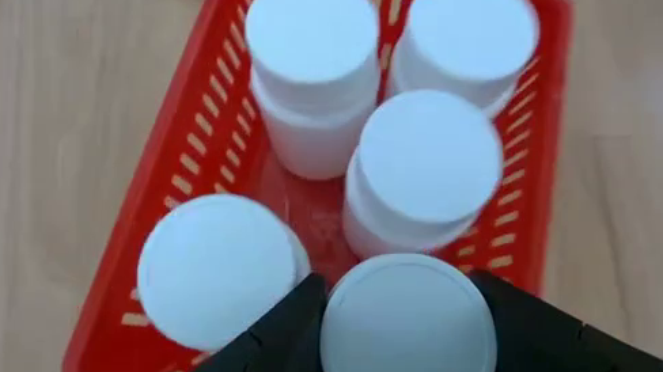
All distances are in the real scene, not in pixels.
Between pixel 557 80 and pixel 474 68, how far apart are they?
0.03 m

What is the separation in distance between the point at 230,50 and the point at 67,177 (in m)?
0.09

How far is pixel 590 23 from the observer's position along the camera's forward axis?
0.665ft

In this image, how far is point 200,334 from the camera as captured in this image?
95 mm

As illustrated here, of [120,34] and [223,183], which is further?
[120,34]

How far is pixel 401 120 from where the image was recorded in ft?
0.36

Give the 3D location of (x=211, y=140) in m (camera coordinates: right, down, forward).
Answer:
(-0.038, -0.014, 0.145)

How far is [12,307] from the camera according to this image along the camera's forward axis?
0.535 ft

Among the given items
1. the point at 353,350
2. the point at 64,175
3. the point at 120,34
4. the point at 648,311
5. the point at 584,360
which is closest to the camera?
the point at 584,360

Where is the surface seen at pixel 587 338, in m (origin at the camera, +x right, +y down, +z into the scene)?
(0.041, 0.024, 0.067)

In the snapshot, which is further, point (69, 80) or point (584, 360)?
point (69, 80)

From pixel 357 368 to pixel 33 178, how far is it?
163 mm

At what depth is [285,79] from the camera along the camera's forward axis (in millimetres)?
114

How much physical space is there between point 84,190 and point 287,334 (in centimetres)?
14.0

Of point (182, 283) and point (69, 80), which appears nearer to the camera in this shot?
point (182, 283)

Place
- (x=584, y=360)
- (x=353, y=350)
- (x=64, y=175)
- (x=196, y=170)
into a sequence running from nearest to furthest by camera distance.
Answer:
(x=584, y=360) → (x=353, y=350) → (x=196, y=170) → (x=64, y=175)

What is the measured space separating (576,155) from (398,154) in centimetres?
11.5

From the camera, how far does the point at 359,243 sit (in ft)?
0.46

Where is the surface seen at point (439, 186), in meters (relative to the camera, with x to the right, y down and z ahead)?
(0.025, 0.000, 0.103)

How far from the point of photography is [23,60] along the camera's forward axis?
0.20 metres

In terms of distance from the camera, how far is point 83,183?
0.18 m

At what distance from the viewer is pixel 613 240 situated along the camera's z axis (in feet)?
0.55

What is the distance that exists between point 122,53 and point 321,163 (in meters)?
0.11
